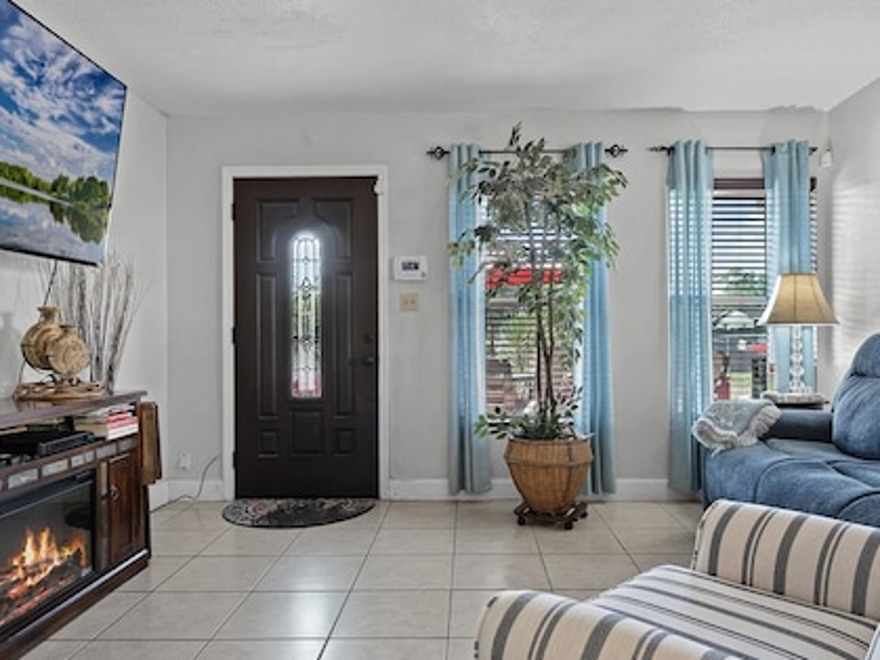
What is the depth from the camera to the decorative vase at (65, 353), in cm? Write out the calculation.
Edges: (68, 323), (69, 382)
True size parallel to the image plane: about 25.0 cm
Size in the image = sqrt((69 - 68)^2 + (382 - 323)^2) = 59 px
Focal length: about 710 px
Depth = focal length * true size / size in the image = 710 * 25.0 / 59 = 300.8 cm
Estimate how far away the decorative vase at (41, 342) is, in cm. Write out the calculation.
Edges: (48, 305), (34, 369)
True size parallel to the image plane: about 28.1 cm
Size in the image = sqrt((48 - 34)^2 + (369 - 305)^2) = 66 px
Depth = focal length * true size / size in the image = 710 * 28.1 / 66 = 302.3 cm
